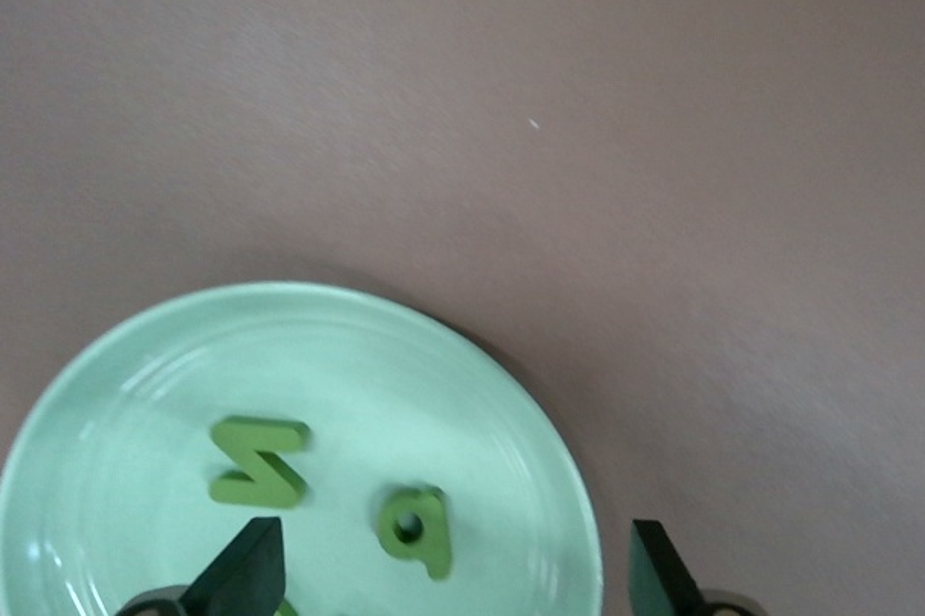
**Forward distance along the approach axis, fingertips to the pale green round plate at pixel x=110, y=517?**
4.4 centimeters

